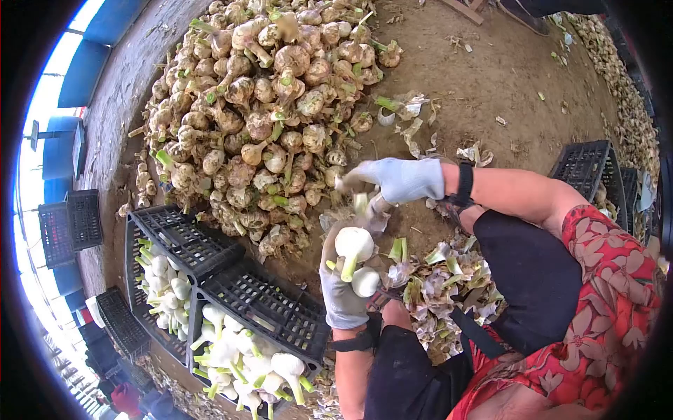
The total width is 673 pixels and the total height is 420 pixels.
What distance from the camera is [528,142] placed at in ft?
1.474

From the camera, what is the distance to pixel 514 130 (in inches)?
17.80

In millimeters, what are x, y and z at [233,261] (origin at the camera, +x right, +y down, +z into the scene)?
(-289, 144, 495)

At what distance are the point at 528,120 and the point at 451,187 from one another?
513 millimetres

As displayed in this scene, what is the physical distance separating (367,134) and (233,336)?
542 mm

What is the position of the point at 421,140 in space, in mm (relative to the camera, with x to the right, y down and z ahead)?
(184, -158, 483)

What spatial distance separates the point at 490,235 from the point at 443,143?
0.288 m

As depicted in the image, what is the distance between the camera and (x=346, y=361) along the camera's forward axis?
0.913 feet

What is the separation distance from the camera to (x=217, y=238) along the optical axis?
53.0 centimetres

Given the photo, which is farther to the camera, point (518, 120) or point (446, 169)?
point (518, 120)

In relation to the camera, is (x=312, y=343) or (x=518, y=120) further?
(x=518, y=120)

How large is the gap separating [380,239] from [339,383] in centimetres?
34.4

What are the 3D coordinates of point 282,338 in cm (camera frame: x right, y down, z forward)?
(-12.3, 25.8, 34.7)

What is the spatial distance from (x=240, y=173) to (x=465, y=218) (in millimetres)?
477

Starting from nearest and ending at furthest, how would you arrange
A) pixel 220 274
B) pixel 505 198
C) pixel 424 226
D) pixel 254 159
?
1. pixel 505 198
2. pixel 254 159
3. pixel 220 274
4. pixel 424 226

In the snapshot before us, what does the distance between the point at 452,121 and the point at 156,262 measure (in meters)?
0.833

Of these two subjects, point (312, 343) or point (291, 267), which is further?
point (291, 267)

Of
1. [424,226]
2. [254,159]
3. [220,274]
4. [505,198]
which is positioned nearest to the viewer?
[505,198]

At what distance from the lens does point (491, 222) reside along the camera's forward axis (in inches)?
10.85

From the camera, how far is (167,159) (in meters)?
0.306

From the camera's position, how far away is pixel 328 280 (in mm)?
296

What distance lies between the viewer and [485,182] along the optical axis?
0.786 ft

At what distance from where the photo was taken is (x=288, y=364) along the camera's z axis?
12.23 inches
